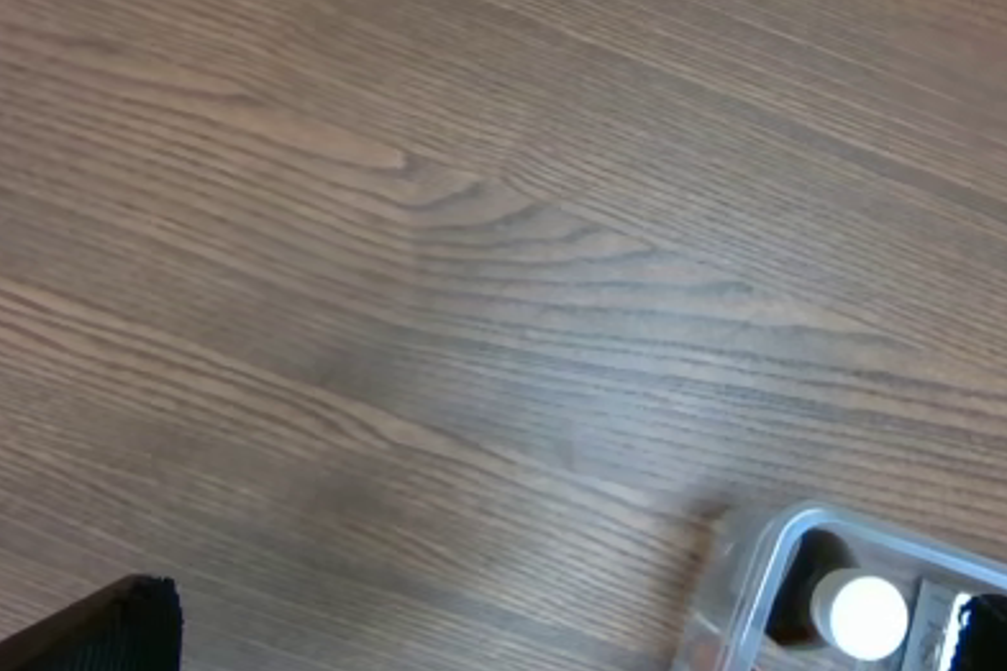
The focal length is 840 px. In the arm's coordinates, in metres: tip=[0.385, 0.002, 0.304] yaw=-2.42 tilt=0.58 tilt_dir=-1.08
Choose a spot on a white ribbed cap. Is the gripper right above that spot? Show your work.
White ribbed cap: at (859, 610)
Spot straight below the gripper: (467, 468)
Error right in the image ≈ 0.139 m
Error up in the image ≈ -0.045 m
Image right, in the arm's axes = (cos(yaw), sin(yaw)) = (cos(-2.42), sin(-2.42)) = (-0.751, -0.661)
Image up, in the arm's axes = (-sin(yaw), cos(yaw)) = (0.661, -0.751)
Move = error right · image right + error up · image up = 0.139 · (-0.751, -0.661) + (-0.045) · (0.661, -0.751) = (-0.134, -0.058) m
New position = tip + move = (0.385, 0.002) + (-0.134, -0.058) = (0.251, -0.056) m
Distance to move = √((-0.134)² + (-0.058)²) = 0.146 m
Lined up (within 0.02 m)? 0.146 ≥ 0.02, so no
